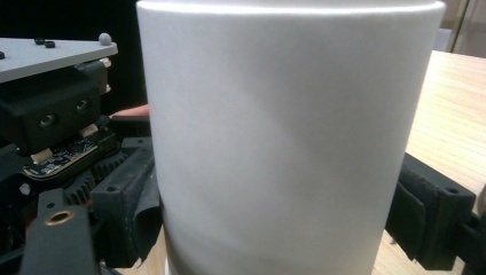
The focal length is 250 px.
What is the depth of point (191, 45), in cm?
4.3
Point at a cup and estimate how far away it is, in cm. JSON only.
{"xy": [287, 138], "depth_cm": 4.5}
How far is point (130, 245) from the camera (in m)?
0.067
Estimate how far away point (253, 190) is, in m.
0.050
